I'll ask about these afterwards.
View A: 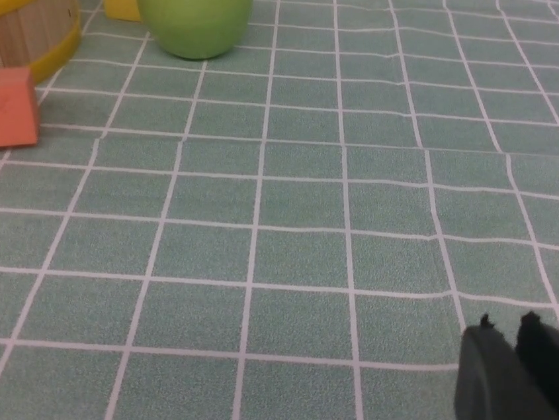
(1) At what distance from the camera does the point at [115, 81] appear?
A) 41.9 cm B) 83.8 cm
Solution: A) 41.9 cm
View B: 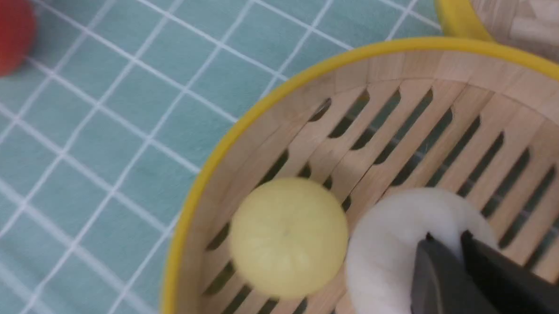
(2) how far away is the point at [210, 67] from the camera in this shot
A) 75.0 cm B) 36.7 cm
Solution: B) 36.7 cm
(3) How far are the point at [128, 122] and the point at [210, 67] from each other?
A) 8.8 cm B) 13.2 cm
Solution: A) 8.8 cm
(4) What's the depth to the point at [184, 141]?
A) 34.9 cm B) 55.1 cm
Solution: A) 34.9 cm
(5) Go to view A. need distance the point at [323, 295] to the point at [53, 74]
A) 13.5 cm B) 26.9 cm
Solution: B) 26.9 cm
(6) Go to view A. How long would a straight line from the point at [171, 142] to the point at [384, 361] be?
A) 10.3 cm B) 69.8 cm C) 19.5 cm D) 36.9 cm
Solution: C) 19.5 cm
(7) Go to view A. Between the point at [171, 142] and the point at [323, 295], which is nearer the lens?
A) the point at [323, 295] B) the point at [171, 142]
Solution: A) the point at [323, 295]
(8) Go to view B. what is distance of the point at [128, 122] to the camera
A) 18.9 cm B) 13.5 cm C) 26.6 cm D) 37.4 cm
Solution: D) 37.4 cm
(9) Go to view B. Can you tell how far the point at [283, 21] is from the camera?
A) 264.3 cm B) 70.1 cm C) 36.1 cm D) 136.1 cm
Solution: C) 36.1 cm
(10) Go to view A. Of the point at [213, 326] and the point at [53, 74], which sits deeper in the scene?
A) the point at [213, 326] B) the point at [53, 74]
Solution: B) the point at [53, 74]
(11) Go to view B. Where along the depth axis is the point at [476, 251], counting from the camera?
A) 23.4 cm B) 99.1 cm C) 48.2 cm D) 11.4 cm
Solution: D) 11.4 cm
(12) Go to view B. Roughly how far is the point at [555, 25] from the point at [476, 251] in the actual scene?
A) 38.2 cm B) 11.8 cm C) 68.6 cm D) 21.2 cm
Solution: D) 21.2 cm
